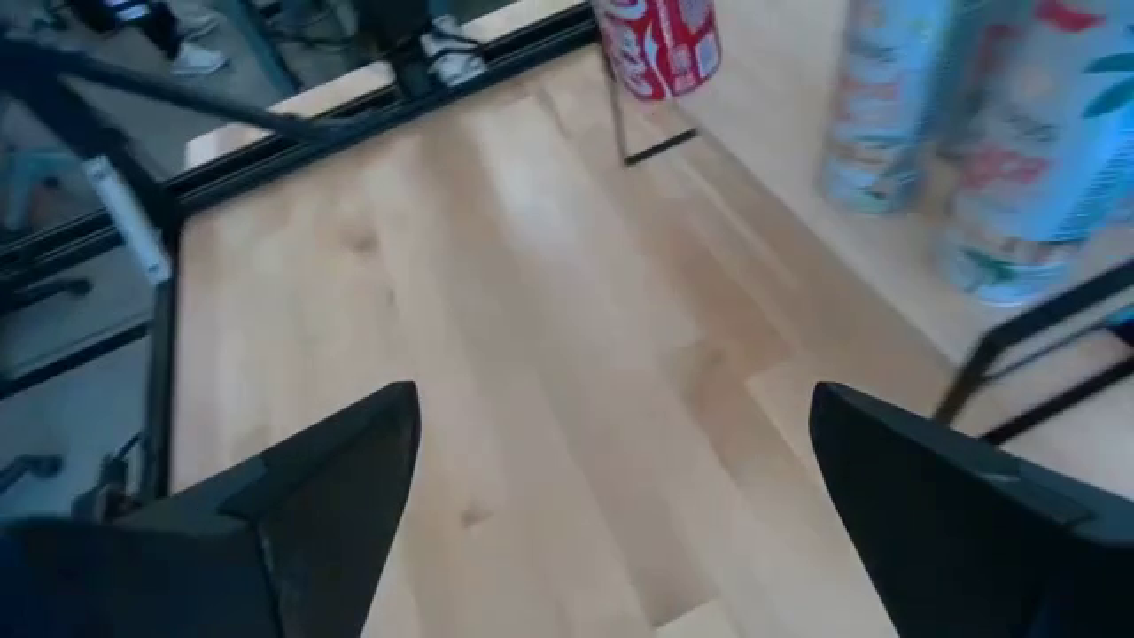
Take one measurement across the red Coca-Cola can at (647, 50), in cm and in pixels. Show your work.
True size ≈ 6.6 cm
Edge pixels: (606, 50), (720, 50)
Size in the image = 720 − 606 = 114 px
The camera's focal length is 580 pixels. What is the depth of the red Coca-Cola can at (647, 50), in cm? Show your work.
Distance from the camera = focal length × true size / size in the image = 580 × 6.6 / 114 = 33.6 cm
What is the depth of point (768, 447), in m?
0.410
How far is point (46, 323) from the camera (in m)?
2.008
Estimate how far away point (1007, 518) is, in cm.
6.7
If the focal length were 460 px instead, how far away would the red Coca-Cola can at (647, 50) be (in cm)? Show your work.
Distance from the camera = focal length × true size / size in the image = 460 × 6.6 / 114 = 26.6 cm
